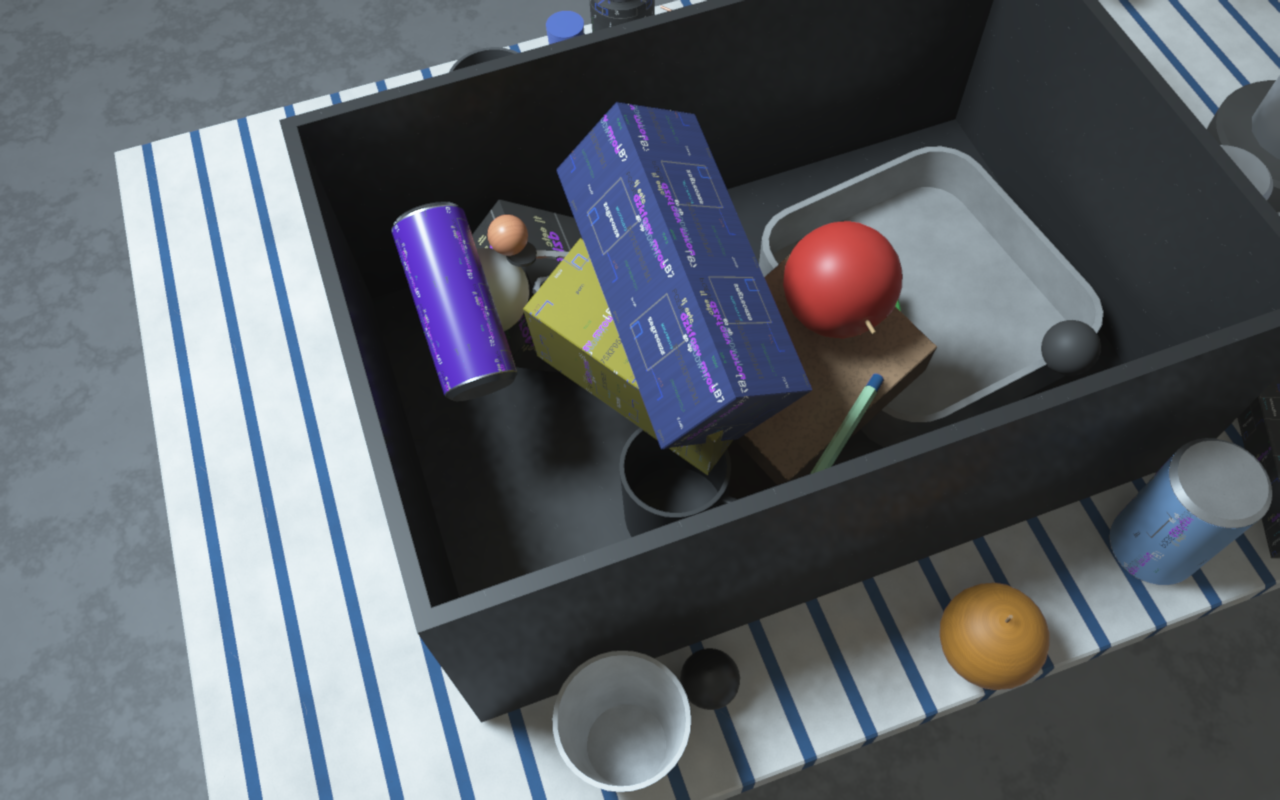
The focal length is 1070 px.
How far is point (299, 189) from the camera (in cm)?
73.5
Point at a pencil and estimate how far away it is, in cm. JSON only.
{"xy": [849, 423], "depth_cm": 74.2}
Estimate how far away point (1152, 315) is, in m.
0.84
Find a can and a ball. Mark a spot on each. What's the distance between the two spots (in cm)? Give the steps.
Can: pixel (1190, 511), depth: about 71.1 cm
Ball: pixel (710, 678), depth: about 74.2 cm
Offset in the image plane: about 33.8 cm
Depth offset = 74.2 - 71.1 = 3.1 cm
Straight-line distance = sqrt(offset in the image plane^2 + depth offset^2) = sqrt(33.8^2 + 3.1^2) = 33.9 cm
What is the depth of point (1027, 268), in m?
0.94
